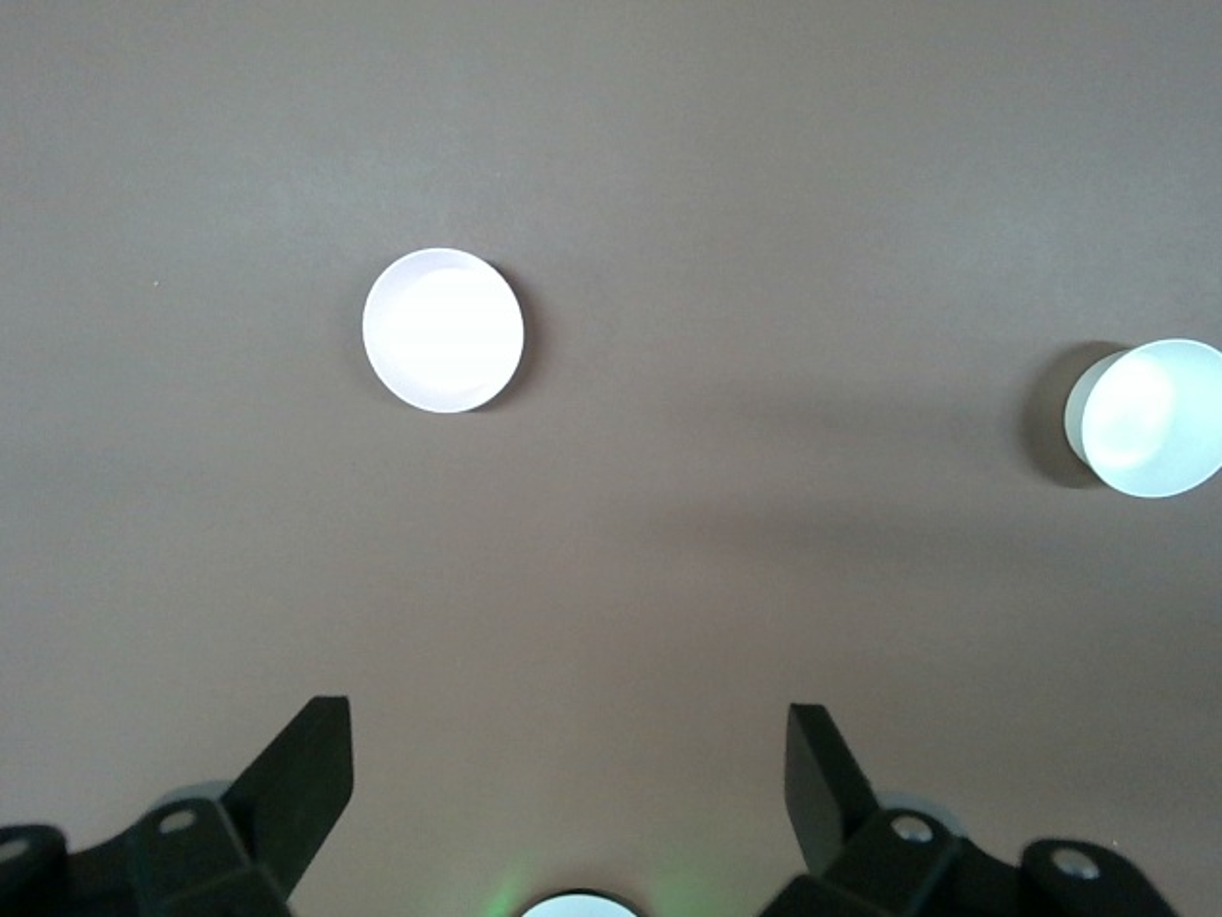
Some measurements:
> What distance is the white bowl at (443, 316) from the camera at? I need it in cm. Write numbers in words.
fifty-nine centimetres
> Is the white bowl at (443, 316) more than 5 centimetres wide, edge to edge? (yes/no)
yes
